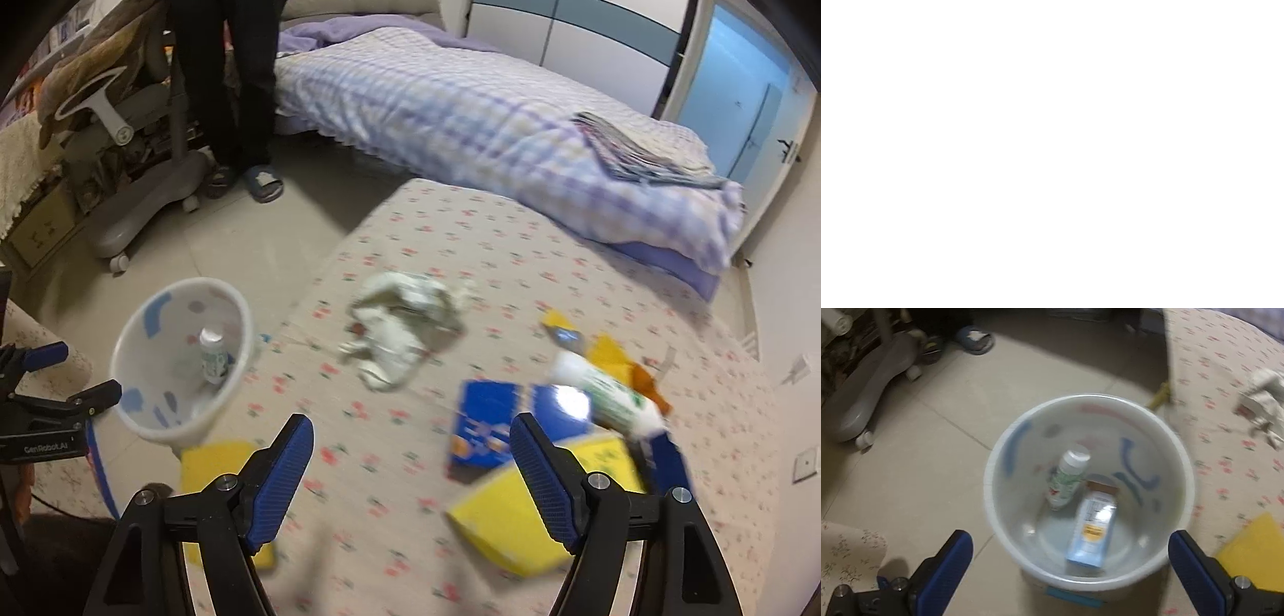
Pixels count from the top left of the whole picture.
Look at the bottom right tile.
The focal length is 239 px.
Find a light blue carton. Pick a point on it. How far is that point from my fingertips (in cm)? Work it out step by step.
Where the fingertips would meet: at (1069, 529), depth ≈ 13.1 cm
Light blue carton: at (1093, 529), depth ≈ 31.3 cm
Forward = object depth − fingertip depth = 31.3 − 13.1 = 18.2 cm
Right of the fingertips ≈ 3.2 cm
Down from the fingertips ≈ 4.9 cm
Straight-line distance = √(forward² + right² + down²) = √(18.2² + 3.2² + 4.9²) = 19.1 cm
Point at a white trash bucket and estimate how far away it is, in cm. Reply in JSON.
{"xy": [1002, 471], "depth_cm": 21.9}
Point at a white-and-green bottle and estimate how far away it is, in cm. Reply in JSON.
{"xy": [1068, 479], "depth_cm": 30.9}
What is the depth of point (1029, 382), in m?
0.677
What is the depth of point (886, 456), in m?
0.586
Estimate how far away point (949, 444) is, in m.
0.591
